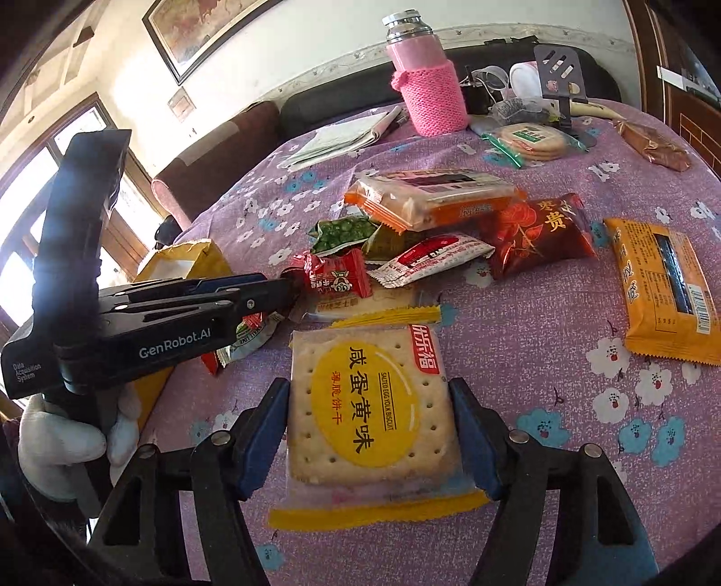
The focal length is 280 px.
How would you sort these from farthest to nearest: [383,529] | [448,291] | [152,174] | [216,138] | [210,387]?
[152,174] > [216,138] > [210,387] > [448,291] > [383,529]

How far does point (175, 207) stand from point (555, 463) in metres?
1.556

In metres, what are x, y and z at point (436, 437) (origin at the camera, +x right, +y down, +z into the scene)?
(0.026, 0.047, 0.093)

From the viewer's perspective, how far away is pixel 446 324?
0.477ft

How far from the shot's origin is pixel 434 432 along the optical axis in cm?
9.4

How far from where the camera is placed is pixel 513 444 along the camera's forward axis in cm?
6.8

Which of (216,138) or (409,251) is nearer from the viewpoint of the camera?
(409,251)

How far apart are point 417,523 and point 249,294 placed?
13.9 cm

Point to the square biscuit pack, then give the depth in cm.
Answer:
[372,406], 9.9 cm

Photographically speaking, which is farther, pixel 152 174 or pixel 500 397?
pixel 152 174

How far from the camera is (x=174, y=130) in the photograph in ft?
5.707

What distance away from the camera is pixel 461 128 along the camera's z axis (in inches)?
11.44

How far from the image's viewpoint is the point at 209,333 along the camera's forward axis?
0.094 m

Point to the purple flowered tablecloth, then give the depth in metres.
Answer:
[541, 316], 0.125 metres

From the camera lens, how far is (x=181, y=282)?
0.517 ft

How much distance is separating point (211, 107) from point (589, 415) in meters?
2.591

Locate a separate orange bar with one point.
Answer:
[663, 289]

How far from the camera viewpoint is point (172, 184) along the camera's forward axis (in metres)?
0.991

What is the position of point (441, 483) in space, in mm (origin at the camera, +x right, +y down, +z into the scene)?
(29, 68, 91)

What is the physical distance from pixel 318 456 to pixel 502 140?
12.36 inches
